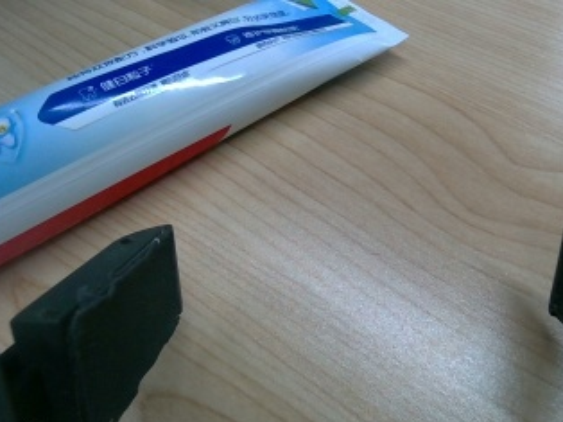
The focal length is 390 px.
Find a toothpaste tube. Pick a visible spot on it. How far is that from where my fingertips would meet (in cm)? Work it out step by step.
Where the fingertips would meet: pixel (360, 237), depth ≈ 11.2 cm
Toothpaste tube: pixel (54, 155), depth ≈ 10.5 cm
Forward = object depth − fingertip depth = 10.5 − 11.2 = -0.7 cm
Right of the fingertips ≈ -8.4 cm
Down from the fingertips ≈ -2.3 cm
Distance = √(forward² + right² + down²) = √((-0.7)² + (-8.4)² + (-2.3)²) = 8.7 cm
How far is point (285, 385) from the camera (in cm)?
9.9
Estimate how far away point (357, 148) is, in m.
0.135
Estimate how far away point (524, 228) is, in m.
0.117
